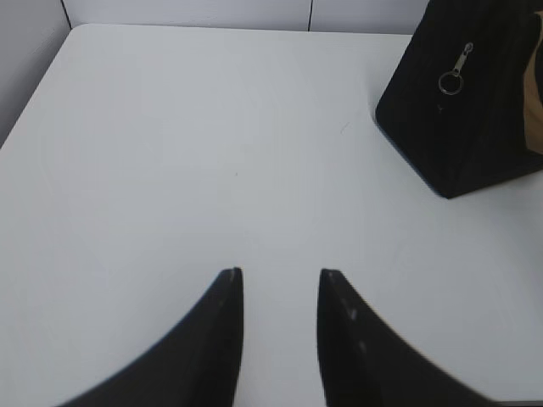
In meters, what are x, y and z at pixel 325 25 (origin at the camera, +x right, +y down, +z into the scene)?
(0.091, -0.276, 0.706)

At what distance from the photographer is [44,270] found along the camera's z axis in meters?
0.38

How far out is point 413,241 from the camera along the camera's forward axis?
16.38 inches

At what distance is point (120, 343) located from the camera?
342 millimetres

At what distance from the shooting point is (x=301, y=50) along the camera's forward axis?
0.65 meters

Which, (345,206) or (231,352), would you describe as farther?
(345,206)

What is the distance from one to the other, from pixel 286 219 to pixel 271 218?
15mm

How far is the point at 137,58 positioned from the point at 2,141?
0.21m

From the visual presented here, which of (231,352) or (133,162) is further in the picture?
(133,162)

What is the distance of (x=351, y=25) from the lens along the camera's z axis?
0.71 m

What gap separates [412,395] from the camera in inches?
2.51

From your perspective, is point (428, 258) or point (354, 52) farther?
point (354, 52)

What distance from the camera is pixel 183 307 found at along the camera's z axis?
364 millimetres

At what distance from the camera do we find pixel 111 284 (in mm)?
376

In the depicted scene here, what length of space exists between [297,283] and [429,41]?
28.4 centimetres

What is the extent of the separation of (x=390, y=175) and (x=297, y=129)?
0.426 ft

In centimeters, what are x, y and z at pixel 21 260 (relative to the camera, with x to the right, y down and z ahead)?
(-23.1, 6.6, 38.9)

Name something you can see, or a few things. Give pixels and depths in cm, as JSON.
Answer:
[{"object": "zipper", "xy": [458, 67], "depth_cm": 42.0}]
